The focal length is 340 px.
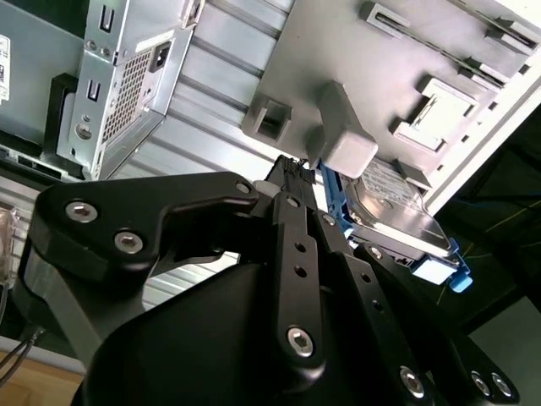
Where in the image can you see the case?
[119,94]

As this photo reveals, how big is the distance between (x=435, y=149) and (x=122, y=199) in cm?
34.8

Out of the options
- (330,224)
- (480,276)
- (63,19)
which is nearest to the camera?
(330,224)

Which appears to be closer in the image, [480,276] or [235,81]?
[235,81]

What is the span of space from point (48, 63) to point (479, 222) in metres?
1.566

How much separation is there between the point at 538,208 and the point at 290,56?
1489 millimetres

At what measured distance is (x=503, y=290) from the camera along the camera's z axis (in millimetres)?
1584

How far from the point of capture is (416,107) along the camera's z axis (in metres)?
0.336

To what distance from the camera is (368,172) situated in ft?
1.030

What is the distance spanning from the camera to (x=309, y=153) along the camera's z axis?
360mm

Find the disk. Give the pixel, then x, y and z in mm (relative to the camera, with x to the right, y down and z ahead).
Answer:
(397,207), at (108, 5, 279)

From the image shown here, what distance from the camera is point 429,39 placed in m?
0.302

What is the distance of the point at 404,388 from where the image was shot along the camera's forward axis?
64 mm

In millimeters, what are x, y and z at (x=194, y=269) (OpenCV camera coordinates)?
(-108, 99, 484)

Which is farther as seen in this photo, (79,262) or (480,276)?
(480,276)

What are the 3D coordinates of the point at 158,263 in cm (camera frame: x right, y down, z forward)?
(-3.1, 1.7, 9.3)

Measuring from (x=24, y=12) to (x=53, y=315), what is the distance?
0.174 meters

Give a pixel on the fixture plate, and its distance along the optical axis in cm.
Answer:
(338, 51), 31.3 cm

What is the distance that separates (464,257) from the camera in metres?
1.484

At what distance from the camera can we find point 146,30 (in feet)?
0.623
